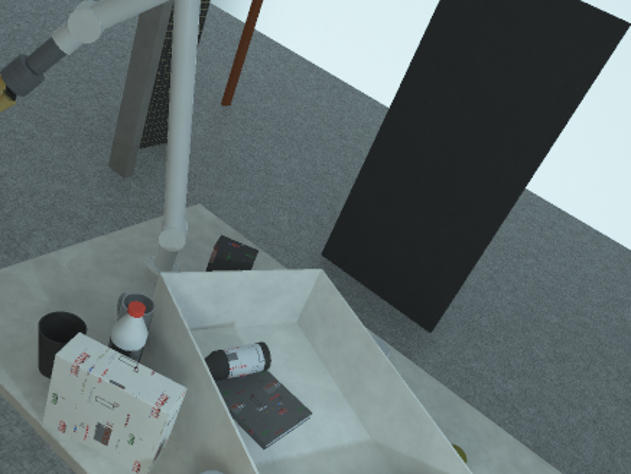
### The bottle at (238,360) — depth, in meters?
roughly 1.26m

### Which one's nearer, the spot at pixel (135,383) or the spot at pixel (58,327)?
the spot at pixel (135,383)

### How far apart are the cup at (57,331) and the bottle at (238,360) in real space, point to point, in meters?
roughly 0.36m

